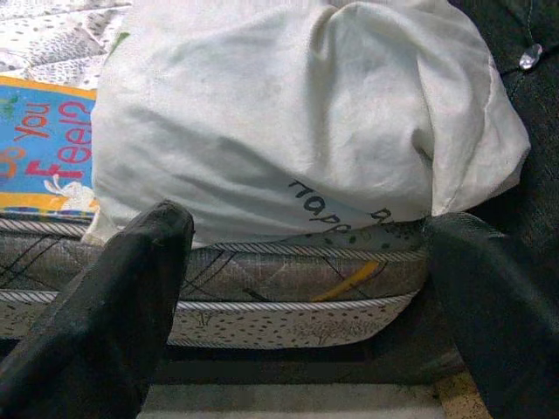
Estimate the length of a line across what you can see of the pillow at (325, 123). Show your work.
Real size ~ 30.8 cm
Opposite edges: (92, 123), (521, 123)
Size in the image = 521 - 92 = 429 px
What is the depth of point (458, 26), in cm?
24.9
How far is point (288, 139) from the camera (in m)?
0.230
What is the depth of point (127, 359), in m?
0.065
